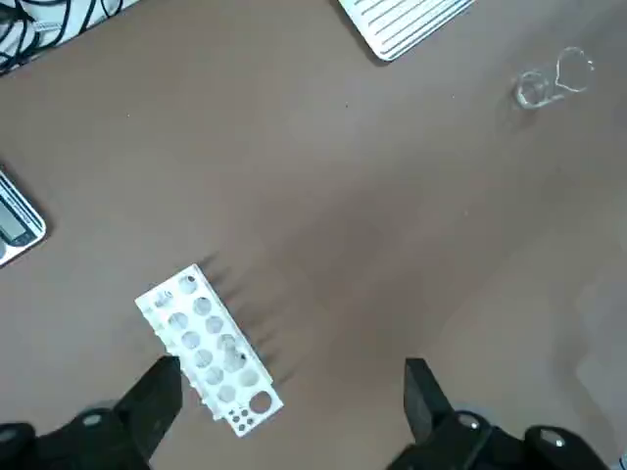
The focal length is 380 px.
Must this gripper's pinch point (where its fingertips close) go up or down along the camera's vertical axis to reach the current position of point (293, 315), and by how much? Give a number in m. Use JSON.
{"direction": "down", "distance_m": 0.070}

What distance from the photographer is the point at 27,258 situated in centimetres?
51.4

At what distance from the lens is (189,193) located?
570 mm

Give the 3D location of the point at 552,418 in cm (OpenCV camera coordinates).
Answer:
(46.3, 34.9, 73.6)

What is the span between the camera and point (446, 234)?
68.1cm

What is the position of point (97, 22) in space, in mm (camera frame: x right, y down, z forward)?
(-311, -312, 538)

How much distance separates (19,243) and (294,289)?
1.255 ft

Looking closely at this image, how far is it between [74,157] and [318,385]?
0.501 meters

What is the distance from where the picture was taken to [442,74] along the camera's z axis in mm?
682

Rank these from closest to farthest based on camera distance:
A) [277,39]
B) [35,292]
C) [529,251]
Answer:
[35,292]
[277,39]
[529,251]

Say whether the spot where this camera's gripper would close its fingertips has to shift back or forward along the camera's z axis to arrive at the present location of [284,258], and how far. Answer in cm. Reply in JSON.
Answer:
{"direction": "forward", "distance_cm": 45.0}

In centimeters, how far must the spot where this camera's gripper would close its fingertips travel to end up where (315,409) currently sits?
51.2

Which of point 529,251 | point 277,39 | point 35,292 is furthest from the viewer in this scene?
point 529,251

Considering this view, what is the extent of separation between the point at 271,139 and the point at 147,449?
0.539m

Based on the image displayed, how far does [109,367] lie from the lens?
0.538 metres

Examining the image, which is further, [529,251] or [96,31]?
[529,251]

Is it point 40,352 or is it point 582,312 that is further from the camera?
point 582,312

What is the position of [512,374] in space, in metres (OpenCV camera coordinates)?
(0.374, 0.254, 0.714)

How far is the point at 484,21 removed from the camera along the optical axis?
2.317ft

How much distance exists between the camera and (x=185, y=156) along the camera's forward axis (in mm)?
569

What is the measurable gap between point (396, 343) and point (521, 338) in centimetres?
26.3

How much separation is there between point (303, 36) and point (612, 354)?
2.841ft

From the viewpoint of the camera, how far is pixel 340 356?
0.628 metres

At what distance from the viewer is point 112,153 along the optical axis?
1.781ft

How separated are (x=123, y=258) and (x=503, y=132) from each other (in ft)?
2.271

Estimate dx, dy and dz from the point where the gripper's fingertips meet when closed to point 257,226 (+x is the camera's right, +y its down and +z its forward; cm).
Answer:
(-8.2, -7.2, 44.0)
